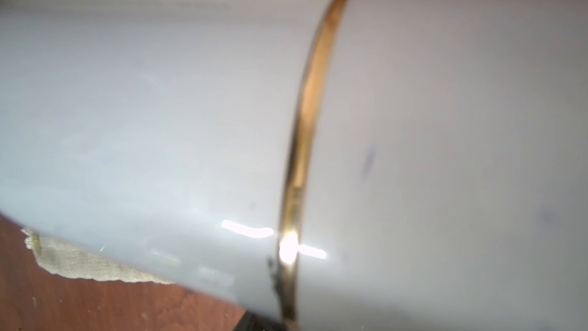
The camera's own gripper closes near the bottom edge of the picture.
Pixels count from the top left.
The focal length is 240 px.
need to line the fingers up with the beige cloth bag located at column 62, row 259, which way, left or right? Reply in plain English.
The beige cloth bag? left.

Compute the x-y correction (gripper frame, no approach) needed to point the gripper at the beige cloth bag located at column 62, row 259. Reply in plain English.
It's 6.5 inches to the left and 0.9 inches down.

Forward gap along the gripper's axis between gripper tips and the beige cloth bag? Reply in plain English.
2.1 inches from the fingertips.

